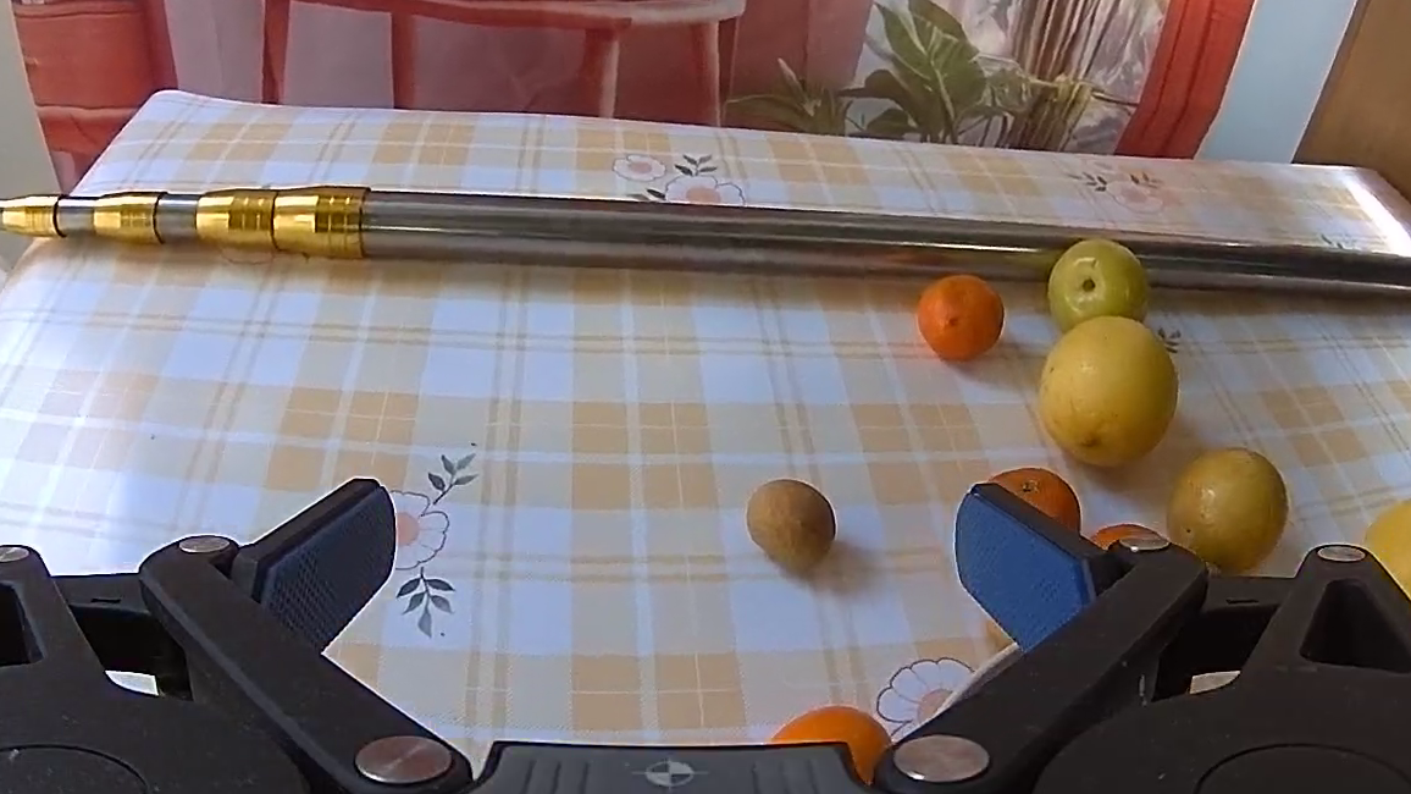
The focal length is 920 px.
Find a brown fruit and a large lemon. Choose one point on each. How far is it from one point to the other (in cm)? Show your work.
Brown fruit: pixel (790, 524), depth ≈ 27.5 cm
Large lemon: pixel (1107, 390), depth ≈ 30.0 cm
Offset in the image plane ≈ 12.5 cm
Depth offset = 30.0 − 27.5 = 2.5 cm
Total distance = √(offset in the image plane² + depth offset²) = √(12.5² + 2.5²) = 12.7 cm
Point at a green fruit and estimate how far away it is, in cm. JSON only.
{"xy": [1095, 282], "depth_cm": 36.1}
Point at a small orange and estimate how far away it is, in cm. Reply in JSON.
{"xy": [961, 316], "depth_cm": 35.4}
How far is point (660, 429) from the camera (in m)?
0.324
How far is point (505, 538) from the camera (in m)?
0.281
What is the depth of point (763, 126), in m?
0.842
